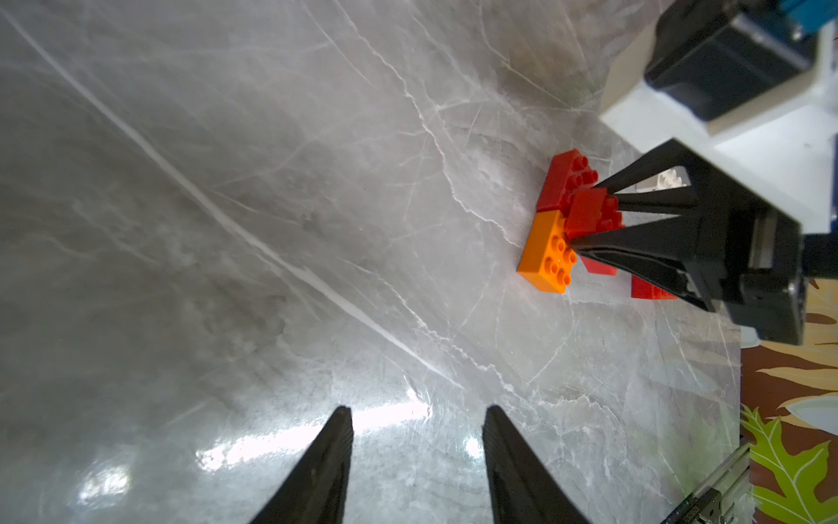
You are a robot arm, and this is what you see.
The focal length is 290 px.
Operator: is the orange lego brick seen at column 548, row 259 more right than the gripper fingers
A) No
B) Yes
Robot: B) Yes
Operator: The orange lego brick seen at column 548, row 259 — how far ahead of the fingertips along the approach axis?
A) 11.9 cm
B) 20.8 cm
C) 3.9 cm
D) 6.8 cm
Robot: A) 11.9 cm
